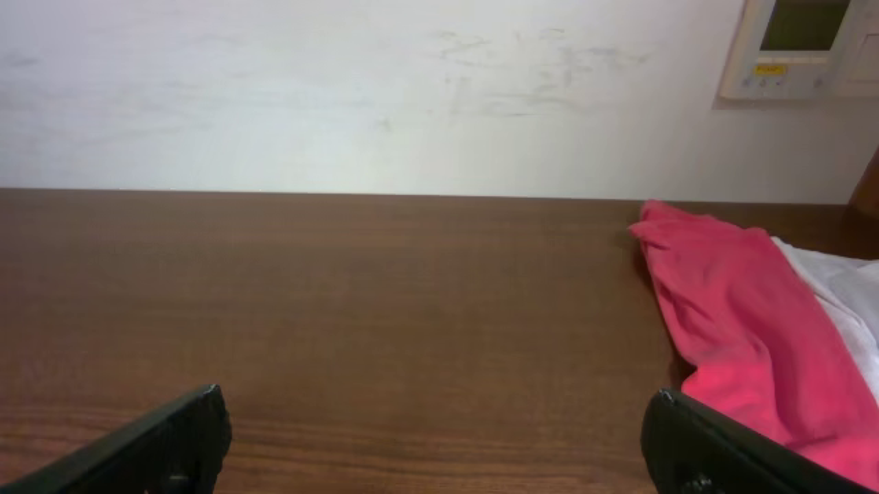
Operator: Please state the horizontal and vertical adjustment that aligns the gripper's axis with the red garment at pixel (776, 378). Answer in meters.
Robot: It's 0.240 meters to the right and 0.143 meters down in the gripper's frame.
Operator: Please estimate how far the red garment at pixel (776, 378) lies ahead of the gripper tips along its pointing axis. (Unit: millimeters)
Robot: 175 millimeters from the fingertips.
